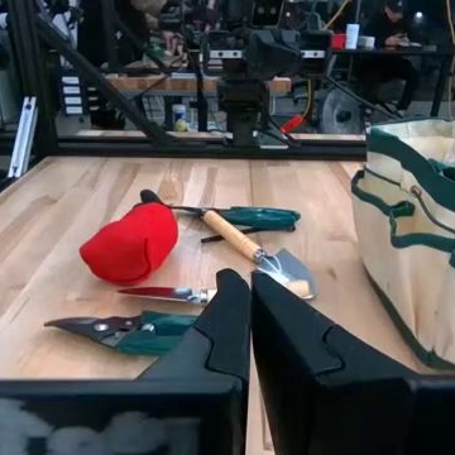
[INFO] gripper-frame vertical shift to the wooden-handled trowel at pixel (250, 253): 13 centimetres down.
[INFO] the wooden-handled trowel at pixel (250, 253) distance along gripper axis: 30 centimetres.
